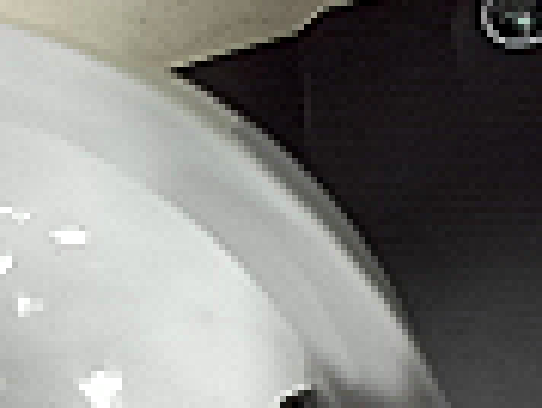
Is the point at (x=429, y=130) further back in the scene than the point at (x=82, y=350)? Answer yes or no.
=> Yes
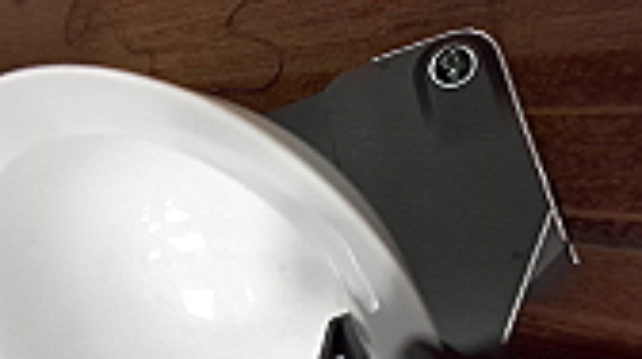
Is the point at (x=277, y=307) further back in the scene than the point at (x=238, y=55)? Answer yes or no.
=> No
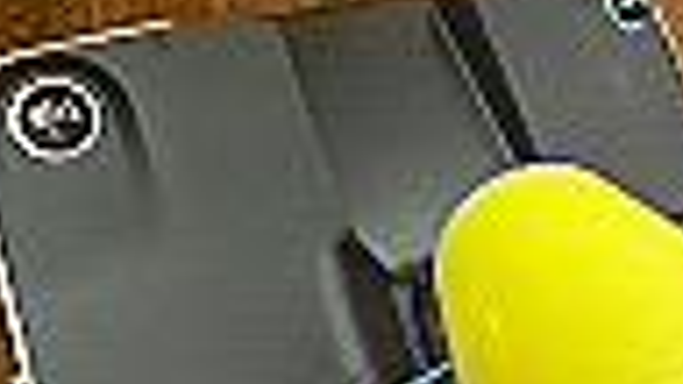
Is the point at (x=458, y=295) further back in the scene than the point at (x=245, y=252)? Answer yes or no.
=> No
